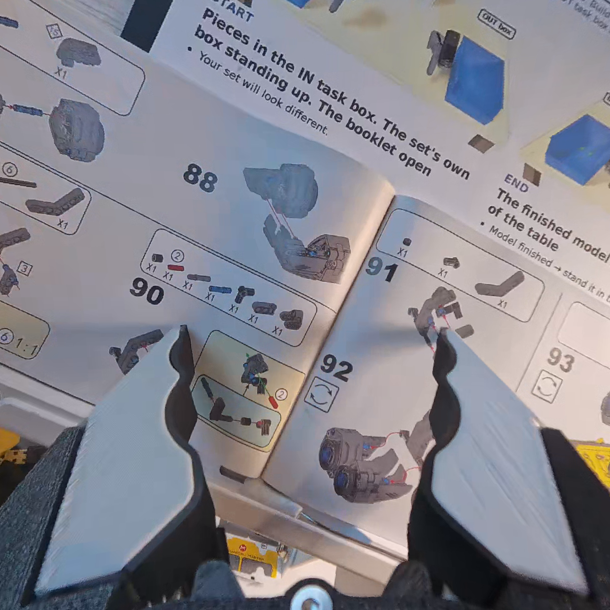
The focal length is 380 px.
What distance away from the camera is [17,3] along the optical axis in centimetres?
15.1

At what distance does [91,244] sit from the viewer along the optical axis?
148 mm

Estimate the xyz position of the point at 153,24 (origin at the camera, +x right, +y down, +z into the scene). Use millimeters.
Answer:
(-55, -100, 160)

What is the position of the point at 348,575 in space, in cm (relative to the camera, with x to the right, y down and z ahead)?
(3.8, 23.2, 28.8)

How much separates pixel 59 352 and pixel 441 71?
18.1cm

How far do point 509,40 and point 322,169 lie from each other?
0.306 feet

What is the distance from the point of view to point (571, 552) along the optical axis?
0.055 m

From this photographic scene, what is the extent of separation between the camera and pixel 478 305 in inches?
5.90

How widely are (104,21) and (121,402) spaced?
5.66 inches

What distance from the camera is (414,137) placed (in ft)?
0.526

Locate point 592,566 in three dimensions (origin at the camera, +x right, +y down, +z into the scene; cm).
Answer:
(4.6, 4.2, 5.3)

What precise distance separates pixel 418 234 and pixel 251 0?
106 millimetres

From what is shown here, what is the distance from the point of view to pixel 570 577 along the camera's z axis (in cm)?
5.2

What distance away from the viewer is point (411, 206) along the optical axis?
0.503 feet

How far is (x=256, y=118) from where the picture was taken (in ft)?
0.509

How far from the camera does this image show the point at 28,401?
13.3cm
